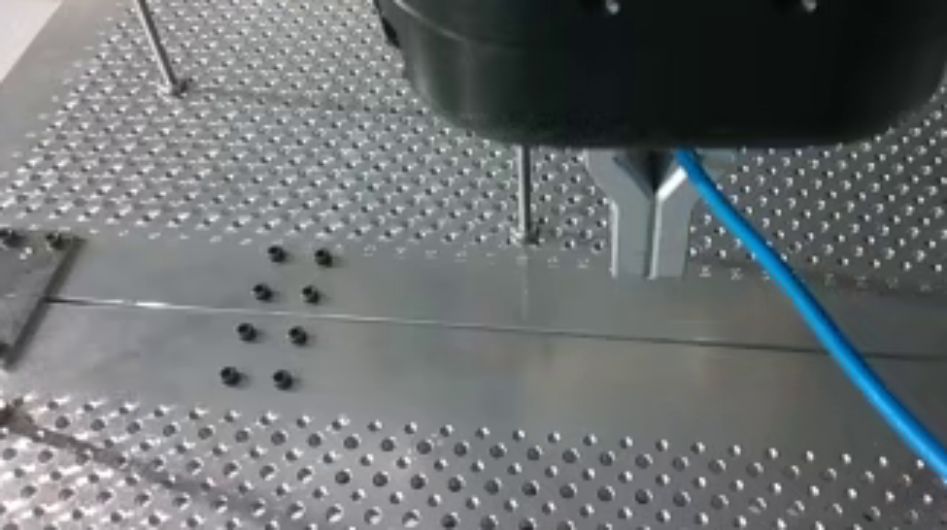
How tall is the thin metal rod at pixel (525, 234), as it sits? 6.6 centimetres
